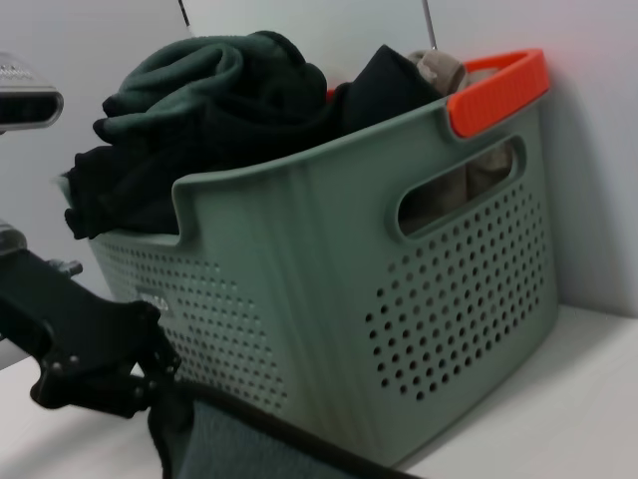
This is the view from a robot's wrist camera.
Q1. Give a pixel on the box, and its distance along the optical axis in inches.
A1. (320, 289), 13 inches

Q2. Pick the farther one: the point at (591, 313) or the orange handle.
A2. point at (591, 313)

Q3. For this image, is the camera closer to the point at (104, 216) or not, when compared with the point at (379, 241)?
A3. No.

